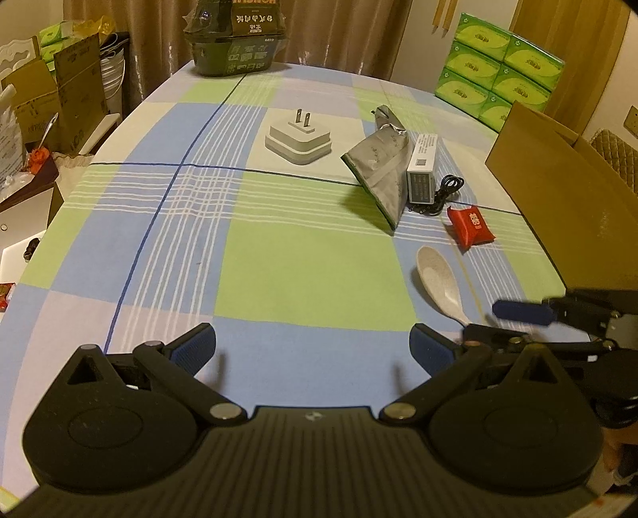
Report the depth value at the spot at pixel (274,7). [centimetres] 41.6 cm.
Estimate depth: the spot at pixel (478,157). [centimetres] 43.8 cm.
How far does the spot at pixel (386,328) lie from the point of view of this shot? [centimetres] 20.8 cm.
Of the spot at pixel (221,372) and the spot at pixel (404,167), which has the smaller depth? The spot at pixel (221,372).
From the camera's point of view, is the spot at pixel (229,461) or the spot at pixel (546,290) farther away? The spot at pixel (546,290).
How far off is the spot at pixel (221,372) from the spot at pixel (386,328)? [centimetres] 11.8 cm.
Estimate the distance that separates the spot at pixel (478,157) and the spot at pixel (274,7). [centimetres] 46.7 cm.
